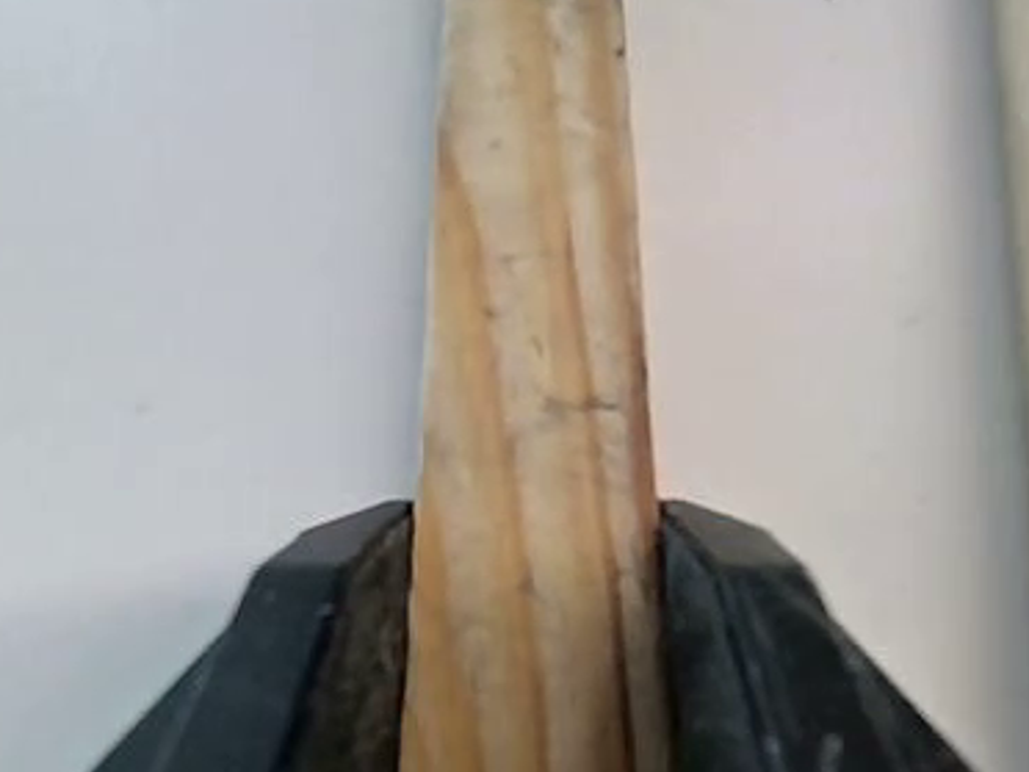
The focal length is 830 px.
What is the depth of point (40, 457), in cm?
11.5
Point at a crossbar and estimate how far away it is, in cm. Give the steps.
Location: (529, 214)
Opposite edges: (427, 333), (643, 333)
Span in the image = 643 - 427 = 216 px
Actual span ≈ 2.7 cm
Depth = focal length * actual span / span in the image = 830 * 2.7 / 216 = 10.4 cm
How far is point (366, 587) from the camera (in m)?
0.079
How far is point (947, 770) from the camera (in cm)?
6.1
